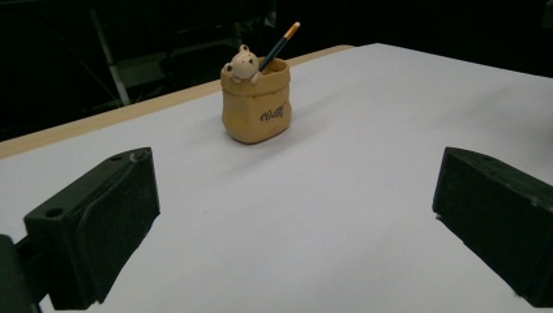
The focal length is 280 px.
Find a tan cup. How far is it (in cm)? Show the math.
Location: (256, 102)
Endpoints: (224, 102), (289, 100)
Apparent size = √((289 − 224)² + (102 − 100)²) = 65 px
Physical size ≈ 7.5 cm
Distance from the camera = focal length × physical size / apparent size = 280 × 7.5 / 65 = 32.3 cm
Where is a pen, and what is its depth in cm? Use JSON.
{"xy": [279, 46], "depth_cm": 34.6}
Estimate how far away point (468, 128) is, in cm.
34.0
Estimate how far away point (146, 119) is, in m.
0.39
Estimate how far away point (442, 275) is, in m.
0.19
